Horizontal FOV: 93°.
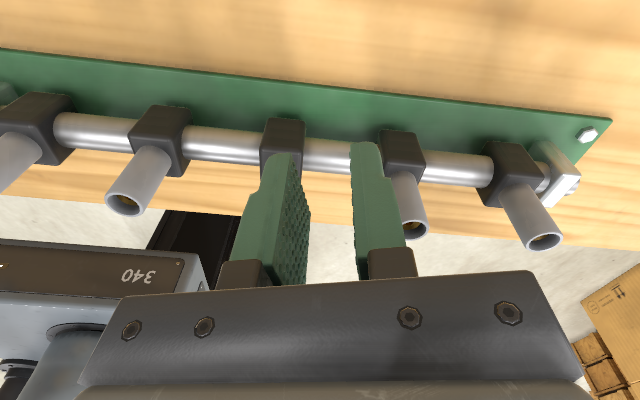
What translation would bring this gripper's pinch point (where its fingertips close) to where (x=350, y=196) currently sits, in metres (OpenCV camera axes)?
(0.027, 0.004, 0.175)

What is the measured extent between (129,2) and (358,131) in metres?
0.174

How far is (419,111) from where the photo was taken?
232mm

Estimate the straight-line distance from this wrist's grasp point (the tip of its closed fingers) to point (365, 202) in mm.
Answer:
41

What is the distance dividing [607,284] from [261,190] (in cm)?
274.5

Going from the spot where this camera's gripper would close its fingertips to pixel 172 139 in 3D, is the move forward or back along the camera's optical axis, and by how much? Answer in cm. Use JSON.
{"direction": "forward", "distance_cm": 6.8}

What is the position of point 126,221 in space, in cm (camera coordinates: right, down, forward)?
(-106.2, 11.8, 167.2)

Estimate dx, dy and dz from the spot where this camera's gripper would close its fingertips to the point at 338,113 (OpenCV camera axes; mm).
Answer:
(11, -59, 104)

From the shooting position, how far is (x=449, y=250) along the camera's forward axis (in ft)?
5.868

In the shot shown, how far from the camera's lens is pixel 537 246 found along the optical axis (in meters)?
0.198

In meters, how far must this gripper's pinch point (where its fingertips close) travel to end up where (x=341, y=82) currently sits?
0.122

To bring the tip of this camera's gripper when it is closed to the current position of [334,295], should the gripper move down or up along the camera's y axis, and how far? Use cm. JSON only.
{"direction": "down", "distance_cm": 2.8}

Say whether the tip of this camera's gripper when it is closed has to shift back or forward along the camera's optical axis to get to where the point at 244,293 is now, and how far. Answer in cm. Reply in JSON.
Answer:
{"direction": "back", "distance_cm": 6.1}

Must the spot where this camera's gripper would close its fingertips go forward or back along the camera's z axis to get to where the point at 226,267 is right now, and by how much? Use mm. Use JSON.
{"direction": "back", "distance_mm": 48}

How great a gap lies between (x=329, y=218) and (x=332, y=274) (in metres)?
1.743

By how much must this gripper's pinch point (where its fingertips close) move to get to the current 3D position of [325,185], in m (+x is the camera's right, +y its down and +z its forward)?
(0.002, -0.007, 0.165)

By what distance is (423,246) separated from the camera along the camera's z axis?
1767mm

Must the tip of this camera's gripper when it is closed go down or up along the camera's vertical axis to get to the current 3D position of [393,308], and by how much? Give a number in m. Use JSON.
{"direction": "down", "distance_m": 0.029}

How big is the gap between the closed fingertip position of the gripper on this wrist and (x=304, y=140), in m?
0.091

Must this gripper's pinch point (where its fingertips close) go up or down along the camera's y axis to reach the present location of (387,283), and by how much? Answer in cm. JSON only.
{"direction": "down", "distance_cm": 2.5}
